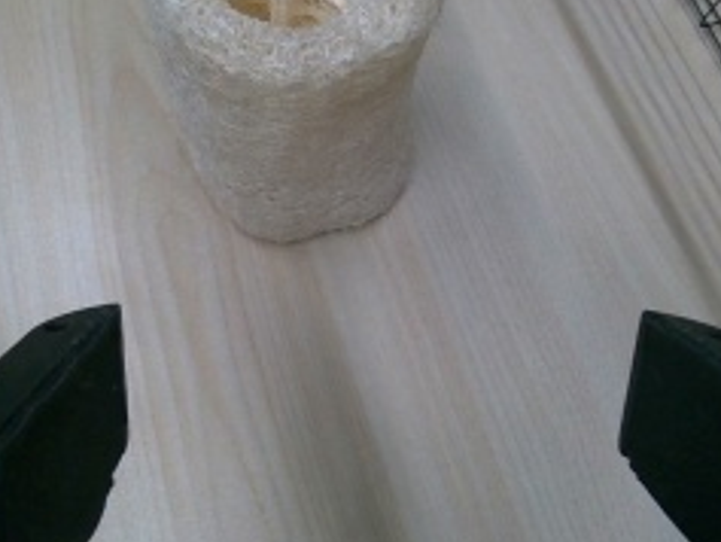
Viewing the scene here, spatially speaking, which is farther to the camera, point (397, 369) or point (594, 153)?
point (594, 153)

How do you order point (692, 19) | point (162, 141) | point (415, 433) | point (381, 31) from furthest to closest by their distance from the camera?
point (692, 19) → point (162, 141) → point (415, 433) → point (381, 31)

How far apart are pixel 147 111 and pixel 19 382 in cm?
14.4

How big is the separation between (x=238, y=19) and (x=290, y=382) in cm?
9.5

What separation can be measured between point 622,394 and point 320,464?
0.082 m

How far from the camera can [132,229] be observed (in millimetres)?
186

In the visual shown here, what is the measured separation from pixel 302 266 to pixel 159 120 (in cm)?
6.4

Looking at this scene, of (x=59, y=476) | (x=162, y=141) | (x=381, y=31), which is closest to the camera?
(x=59, y=476)

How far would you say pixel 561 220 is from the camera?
0.194m

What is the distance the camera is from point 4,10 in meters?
0.207

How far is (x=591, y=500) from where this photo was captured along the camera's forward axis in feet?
0.559

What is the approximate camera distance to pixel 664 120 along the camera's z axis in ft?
0.673

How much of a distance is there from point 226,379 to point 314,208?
0.168ft

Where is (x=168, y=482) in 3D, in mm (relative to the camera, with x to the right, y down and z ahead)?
(-50, 55, 166)

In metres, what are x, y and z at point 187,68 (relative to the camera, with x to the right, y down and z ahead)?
(-0.033, -0.038, 0.124)

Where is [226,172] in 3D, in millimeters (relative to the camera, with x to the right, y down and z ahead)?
(-32, -24, 158)

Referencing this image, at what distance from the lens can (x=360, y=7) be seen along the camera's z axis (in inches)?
4.79

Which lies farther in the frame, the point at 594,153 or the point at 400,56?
the point at 594,153

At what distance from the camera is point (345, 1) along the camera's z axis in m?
0.123

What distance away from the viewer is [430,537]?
16.5cm

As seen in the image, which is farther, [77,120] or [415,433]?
[77,120]

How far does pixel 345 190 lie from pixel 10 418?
0.376 feet

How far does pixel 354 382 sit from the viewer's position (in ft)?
0.579
